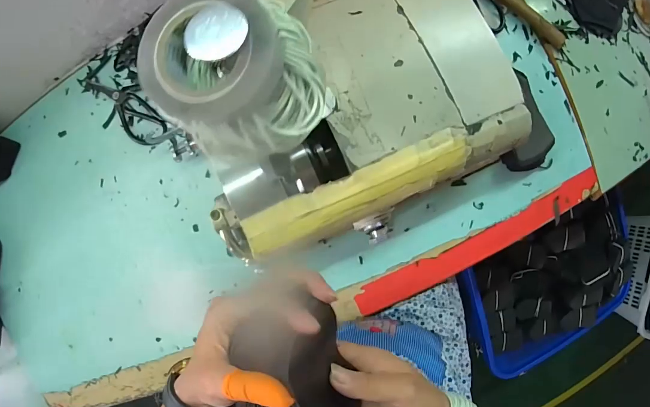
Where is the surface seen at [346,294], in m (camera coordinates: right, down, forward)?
(0.031, 0.125, 0.497)

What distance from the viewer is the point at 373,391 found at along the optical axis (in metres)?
0.24

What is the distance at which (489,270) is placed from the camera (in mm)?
1037

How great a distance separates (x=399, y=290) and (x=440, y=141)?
23.3 centimetres

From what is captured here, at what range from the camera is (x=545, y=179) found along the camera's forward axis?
0.51m

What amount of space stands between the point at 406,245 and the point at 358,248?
0.07 m

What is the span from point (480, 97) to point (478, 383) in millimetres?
1279

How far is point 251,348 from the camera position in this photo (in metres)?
0.21

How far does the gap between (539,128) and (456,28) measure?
0.20 meters

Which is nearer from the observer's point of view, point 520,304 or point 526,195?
point 526,195

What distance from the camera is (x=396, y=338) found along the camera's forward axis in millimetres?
433

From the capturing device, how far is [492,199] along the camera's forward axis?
50.8 centimetres

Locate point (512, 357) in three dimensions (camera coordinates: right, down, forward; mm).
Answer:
(660, 498, 1059)

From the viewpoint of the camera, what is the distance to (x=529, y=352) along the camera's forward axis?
3.436 ft

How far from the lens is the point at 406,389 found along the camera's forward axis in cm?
23.7

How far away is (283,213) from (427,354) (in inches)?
9.84

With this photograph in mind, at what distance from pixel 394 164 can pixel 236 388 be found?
24.6 centimetres

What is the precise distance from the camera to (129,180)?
1.609ft

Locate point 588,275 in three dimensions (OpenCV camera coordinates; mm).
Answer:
(849, 201, 936)
